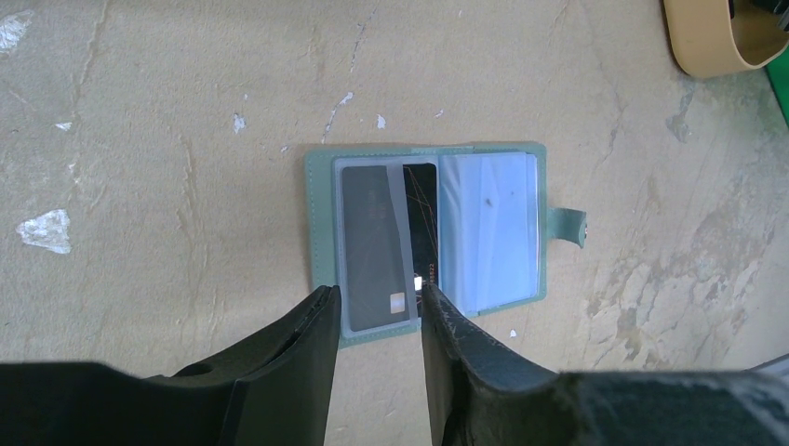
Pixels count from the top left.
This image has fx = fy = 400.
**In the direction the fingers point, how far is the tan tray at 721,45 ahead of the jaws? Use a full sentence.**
Along the gripper's pointing direction, the tan tray at 721,45 lies ahead of the fingertips by 20.3 cm.

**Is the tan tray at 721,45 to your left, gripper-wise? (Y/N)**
N.

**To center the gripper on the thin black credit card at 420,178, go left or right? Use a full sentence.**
Compared with the jaws, the thin black credit card at 420,178 is off to the right.

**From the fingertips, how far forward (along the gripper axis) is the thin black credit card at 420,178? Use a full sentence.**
In the gripper's forward direction, the gap from the tips to the thin black credit card at 420,178 measures 8.2 cm.

